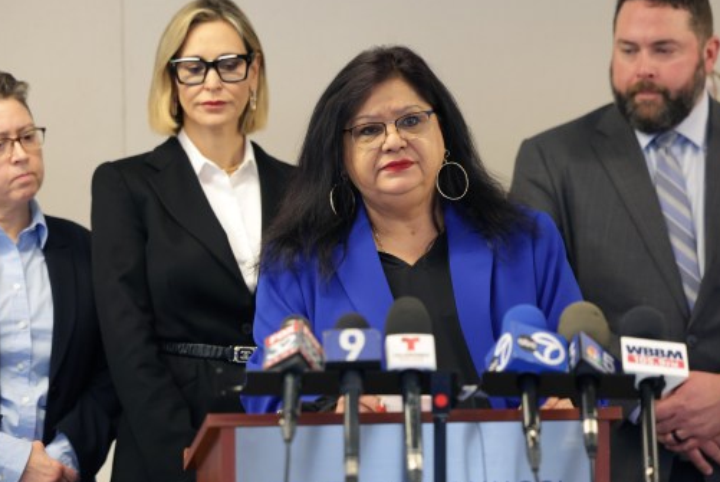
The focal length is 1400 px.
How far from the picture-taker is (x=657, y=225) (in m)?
3.77

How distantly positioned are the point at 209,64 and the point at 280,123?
146cm

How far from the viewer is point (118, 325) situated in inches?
144

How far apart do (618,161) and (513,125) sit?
5.53 feet

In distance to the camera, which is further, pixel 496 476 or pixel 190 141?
pixel 190 141

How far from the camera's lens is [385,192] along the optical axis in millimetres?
3171

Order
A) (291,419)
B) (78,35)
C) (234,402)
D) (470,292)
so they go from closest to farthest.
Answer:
(291,419), (470,292), (234,402), (78,35)

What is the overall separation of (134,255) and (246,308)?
33cm

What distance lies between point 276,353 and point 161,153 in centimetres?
183

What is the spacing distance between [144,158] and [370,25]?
176 centimetres

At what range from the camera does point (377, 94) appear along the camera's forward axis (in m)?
3.24

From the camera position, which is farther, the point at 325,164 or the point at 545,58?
the point at 545,58

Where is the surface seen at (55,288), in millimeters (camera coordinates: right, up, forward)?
(-836, -130, 3837)

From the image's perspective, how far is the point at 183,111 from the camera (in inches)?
159

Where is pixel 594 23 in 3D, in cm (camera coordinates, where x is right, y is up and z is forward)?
(93, 86, 558)

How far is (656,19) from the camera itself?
3.89 m

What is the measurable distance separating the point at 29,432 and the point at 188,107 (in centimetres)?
100

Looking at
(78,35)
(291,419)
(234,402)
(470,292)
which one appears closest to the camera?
(291,419)

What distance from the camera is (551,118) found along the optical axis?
557cm

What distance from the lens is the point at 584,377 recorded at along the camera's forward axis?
2305 millimetres

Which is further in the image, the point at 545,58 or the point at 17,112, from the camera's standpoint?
the point at 545,58

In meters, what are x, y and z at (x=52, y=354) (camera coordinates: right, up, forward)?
(-0.83, -0.31, 3.76)

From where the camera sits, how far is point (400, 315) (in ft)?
7.54
